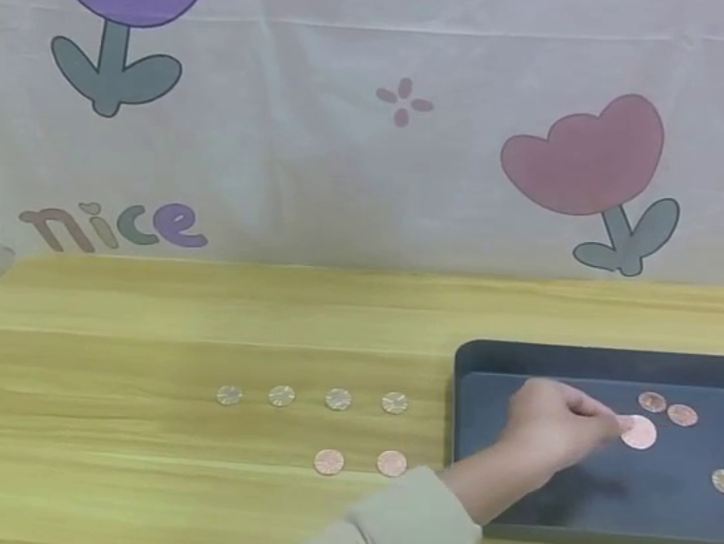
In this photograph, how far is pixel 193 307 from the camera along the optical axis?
0.643 m

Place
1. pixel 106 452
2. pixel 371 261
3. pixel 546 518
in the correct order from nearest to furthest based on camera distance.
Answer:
pixel 546 518, pixel 106 452, pixel 371 261

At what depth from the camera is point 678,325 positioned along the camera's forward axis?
582mm

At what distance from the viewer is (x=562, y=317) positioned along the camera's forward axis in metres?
0.601

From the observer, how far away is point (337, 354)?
1.919ft

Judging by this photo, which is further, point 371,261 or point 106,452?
point 371,261

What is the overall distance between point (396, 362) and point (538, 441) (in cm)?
22.4

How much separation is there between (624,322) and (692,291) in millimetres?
123

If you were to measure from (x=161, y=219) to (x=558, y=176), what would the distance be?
0.421 meters

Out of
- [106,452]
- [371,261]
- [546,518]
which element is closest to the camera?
[546,518]

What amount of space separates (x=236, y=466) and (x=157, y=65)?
0.386m

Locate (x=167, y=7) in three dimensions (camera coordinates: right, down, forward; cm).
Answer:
(-16.0, -24.2, 51.0)

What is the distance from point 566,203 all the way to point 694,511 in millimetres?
316

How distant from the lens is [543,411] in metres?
0.391

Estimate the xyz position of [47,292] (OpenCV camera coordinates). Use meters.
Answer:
(-0.334, 0.024, 0.667)

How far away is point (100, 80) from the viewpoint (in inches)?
22.30

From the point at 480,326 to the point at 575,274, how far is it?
0.155 meters

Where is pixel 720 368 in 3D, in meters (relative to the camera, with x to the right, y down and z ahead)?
(0.323, 0.097, 0.545)

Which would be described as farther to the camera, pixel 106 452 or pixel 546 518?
pixel 106 452

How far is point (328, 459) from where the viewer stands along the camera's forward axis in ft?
1.623

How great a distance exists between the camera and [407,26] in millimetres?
489

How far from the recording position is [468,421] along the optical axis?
526 millimetres

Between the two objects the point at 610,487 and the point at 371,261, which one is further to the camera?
the point at 371,261
